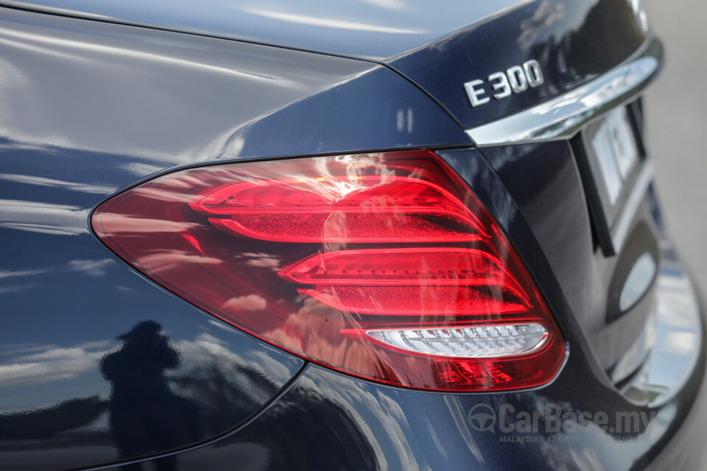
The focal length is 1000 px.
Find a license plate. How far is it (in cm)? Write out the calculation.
Location: (613, 174)
Opposite edges: (611, 254), (614, 110)
Size in pixels = sqrt((614 - 611)^2 + (254 - 110)^2) = 144 px
Physical size: about 17.2 cm
Distance from the camera = focal length * physical size / size in pixels = 1000 * 17.2 / 144 = 119.4 cm
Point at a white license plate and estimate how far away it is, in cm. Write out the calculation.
Location: (615, 153)
Opposite edges: (613, 206), (616, 109)
Size in pixels = sqrt((616 - 613)^2 + (206 - 109)^2) = 97 px
Physical size: about 11.9 cm
Distance from the camera = focal length * physical size / size in pixels = 1000 * 11.9 / 97 = 122.7 cm
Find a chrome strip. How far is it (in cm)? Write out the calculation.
Location: (574, 104)
Opposite edges: (479, 146), (662, 61)
Size in pixels = sqrt((662 - 479)^2 + (146 - 61)^2) = 202 px
Physical size: about 20.3 cm
Distance from the camera = focal length * physical size / size in pixels = 1000 * 20.3 / 202 = 100.5 cm
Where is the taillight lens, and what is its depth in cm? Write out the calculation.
Location: (345, 265)
Opposite edges: (106, 202), (555, 327)
Size in pixels = sqrt((555 - 106)^2 + (327 - 202)^2) = 466 px
Physical size: about 43.2 cm
Distance from the camera = focal length * physical size / size in pixels = 1000 * 43.2 / 466 = 92.7 cm
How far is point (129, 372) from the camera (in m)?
0.917
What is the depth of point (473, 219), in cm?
94.3
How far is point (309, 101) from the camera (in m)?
0.921
